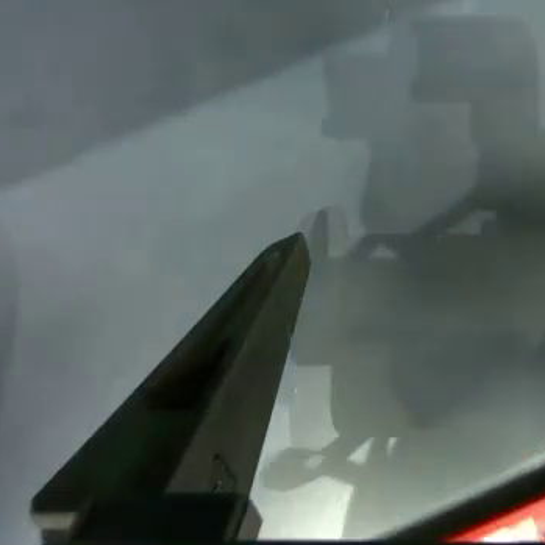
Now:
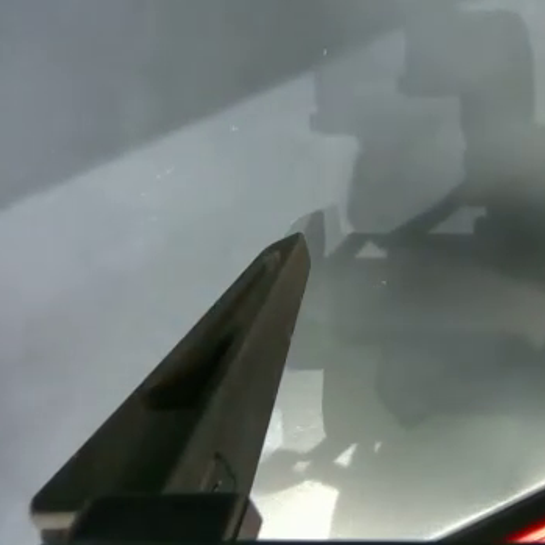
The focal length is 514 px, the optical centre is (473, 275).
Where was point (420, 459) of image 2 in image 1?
[429, 456]
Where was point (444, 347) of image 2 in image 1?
[452, 345]
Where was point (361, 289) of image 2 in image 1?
[371, 289]
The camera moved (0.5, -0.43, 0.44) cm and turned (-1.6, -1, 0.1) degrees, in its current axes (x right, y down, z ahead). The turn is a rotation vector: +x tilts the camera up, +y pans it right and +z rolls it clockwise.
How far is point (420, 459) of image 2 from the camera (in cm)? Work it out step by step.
Match in image 1: (429, 456)
Lens distortion: small
With the camera's turn undone = (429, 456) rotated by (1.6, 1, -0.1) degrees = (439, 440)
Shift in x = 439 − 420 = 19 px
Pixels from centre = 439 − 473 = -34 px
Depth = (focal length × move right − pixels from centre × move ahead) / shift = (514 × 0.5 − (-34) × 0.44) / 19 = (257 − (-14.96)) / 19 = 271.96 / 19 = 14.3 cm
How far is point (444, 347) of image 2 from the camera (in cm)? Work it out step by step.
Match in image 1: (452, 345)
Lens distortion: small
With the camera's turn undone = (452, 345) rotated by (1.6, 1, -0.1) degrees = (461, 330)
Shift in x = 461 − 444 = 17 px
Pixels from centre = 461 − 473 = -12 px
Depth = (focal length × move right − pixels from centre × move ahead) / shift = (514 × 0.5 − (-12) × 0.44) / 17 = (257 − (-5.28)) / 17 = 262.28 / 17 = 15.4 cm
